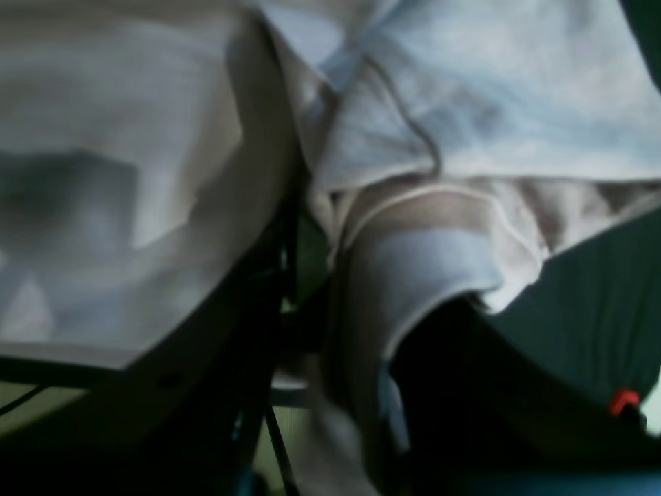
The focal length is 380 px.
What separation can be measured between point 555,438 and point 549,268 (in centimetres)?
26.3

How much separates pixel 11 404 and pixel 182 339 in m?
0.144

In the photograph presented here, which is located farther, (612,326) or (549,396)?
(612,326)

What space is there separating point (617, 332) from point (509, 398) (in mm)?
390

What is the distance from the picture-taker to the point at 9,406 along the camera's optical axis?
15.3 cm

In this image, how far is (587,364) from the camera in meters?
0.350

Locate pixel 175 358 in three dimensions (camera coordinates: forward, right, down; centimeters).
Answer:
(6.1, -2.5, 1.8)

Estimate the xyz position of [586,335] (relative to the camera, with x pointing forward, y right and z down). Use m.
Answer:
(0.330, 0.226, 0.078)

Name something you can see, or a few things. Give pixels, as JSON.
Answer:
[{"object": "T-shirt", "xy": [458, 138]}]

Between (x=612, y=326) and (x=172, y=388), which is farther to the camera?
(x=612, y=326)

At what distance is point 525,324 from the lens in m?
0.287

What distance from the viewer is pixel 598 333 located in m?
0.336

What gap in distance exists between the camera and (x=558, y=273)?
0.921ft

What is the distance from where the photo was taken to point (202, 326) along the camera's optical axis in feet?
0.224

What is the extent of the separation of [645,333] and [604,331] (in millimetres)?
79

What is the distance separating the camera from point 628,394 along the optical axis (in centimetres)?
41.4

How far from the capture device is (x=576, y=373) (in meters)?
0.346
